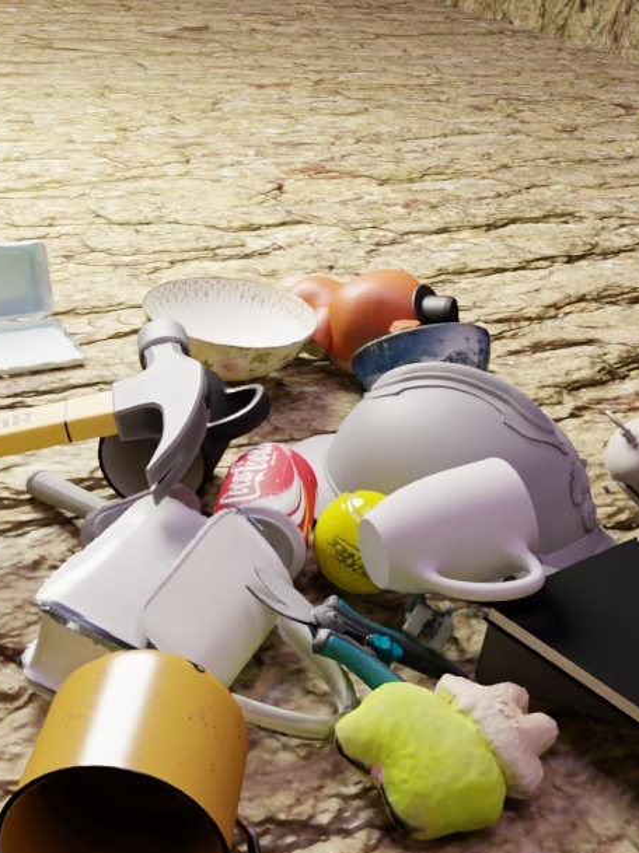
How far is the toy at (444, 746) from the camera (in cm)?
67.1
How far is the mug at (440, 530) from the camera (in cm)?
74.8
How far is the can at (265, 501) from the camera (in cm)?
83.7
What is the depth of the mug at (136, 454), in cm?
89.2
